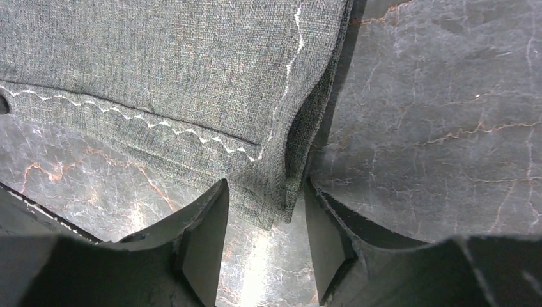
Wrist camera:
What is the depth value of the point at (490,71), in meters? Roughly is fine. The depth of the point at (490,71) is 0.11 meters.
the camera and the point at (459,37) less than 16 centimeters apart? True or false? True.
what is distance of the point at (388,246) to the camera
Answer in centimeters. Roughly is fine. The point at (388,246) sits 6 centimeters from the camera.
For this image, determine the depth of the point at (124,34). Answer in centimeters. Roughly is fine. The camera sees the point at (124,34) at a depth of 18 centimeters.
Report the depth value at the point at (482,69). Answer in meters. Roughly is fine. The point at (482,69) is at a depth of 0.11 meters.
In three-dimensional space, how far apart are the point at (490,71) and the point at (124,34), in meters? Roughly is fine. Straight-line distance, the point at (490,71) to the point at (124,34): 0.20 meters.
